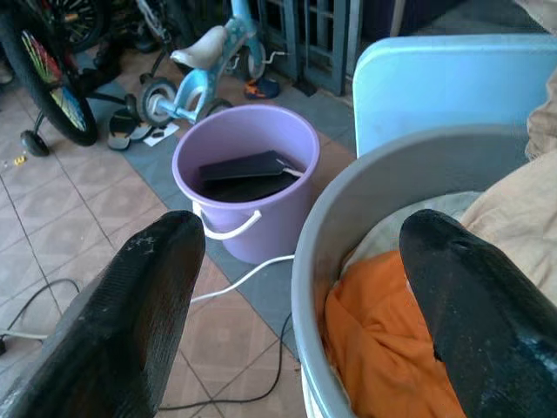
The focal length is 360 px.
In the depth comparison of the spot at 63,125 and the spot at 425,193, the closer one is the spot at 425,193.
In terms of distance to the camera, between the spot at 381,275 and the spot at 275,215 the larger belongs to the spot at 275,215.
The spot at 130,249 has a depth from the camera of 72 millimeters.
